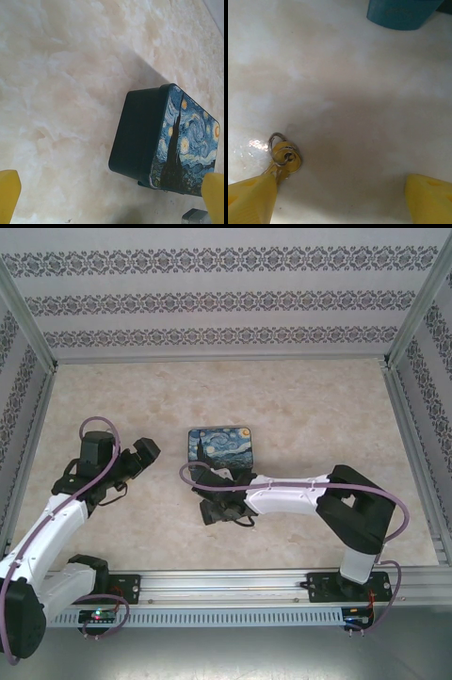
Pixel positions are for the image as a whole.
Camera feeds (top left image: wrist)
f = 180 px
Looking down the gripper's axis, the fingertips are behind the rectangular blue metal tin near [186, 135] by 6 inches.
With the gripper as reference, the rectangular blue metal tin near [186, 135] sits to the right.
